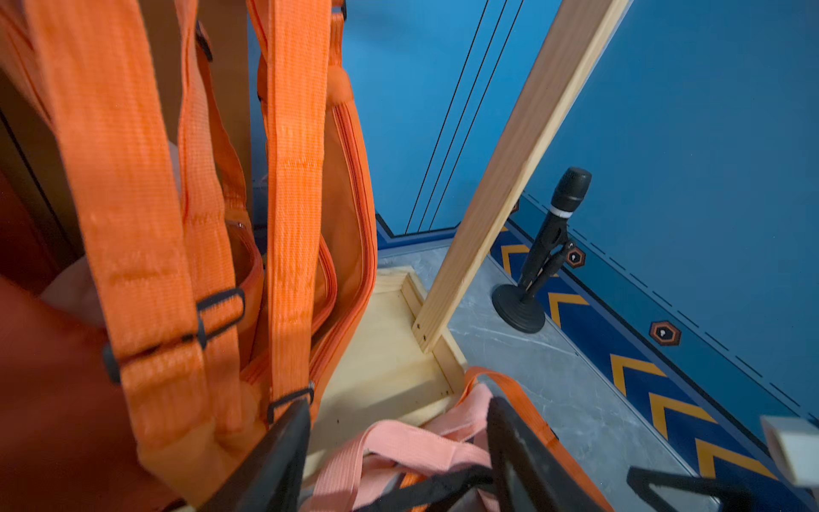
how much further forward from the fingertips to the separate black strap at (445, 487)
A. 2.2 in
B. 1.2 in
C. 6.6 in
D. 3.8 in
D
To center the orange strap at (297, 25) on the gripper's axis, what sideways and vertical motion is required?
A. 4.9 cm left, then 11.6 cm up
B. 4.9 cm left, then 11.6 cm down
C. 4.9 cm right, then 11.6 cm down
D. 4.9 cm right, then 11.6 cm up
A
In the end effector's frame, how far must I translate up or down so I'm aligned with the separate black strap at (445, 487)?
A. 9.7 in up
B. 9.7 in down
B
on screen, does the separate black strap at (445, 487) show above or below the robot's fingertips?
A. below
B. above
A
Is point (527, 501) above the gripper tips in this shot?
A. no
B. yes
A
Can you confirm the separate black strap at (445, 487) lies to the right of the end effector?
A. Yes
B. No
A
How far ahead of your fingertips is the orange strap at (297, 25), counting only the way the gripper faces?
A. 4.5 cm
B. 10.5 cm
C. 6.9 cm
B
